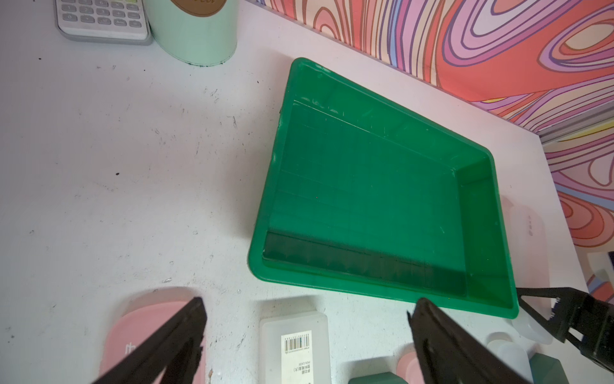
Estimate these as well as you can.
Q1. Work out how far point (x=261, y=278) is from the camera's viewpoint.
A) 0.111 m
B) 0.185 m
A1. B

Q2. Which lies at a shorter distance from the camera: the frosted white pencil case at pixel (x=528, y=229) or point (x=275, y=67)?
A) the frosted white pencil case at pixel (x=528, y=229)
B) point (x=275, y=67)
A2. B

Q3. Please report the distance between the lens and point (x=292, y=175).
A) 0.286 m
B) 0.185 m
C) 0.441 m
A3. A

